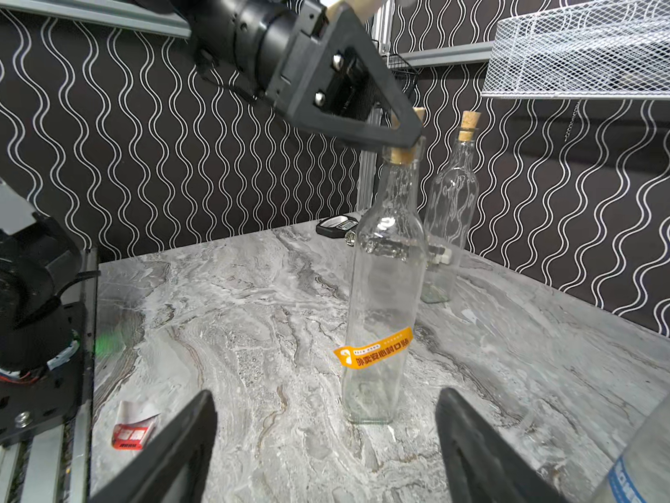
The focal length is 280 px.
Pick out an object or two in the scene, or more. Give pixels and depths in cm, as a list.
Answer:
- red-and-white scrap [133, 429]: 26.8 cm
- orange label [374, 348]: 22.8 cm

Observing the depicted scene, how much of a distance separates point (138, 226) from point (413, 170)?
0.62 metres

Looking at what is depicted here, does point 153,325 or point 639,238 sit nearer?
point 153,325

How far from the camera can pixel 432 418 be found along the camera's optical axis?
30.2cm

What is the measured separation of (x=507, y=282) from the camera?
0.56 m

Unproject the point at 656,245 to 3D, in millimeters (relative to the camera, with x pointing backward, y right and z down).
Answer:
(-471, 526, -9)

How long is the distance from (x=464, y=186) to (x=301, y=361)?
315 millimetres

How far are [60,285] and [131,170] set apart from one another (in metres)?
0.34

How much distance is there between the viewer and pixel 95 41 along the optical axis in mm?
456

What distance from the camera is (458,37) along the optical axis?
645 millimetres

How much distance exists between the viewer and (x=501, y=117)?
61.5cm

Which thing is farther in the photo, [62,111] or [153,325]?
[62,111]

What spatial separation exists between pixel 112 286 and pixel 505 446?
565 millimetres

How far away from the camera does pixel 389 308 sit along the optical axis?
0.21 meters

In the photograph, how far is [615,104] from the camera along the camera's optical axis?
47.7cm

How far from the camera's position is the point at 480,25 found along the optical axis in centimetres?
60.6

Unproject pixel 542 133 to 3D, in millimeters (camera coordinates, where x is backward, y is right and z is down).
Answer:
(-562, 411, -218)

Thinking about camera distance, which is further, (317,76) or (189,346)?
(189,346)
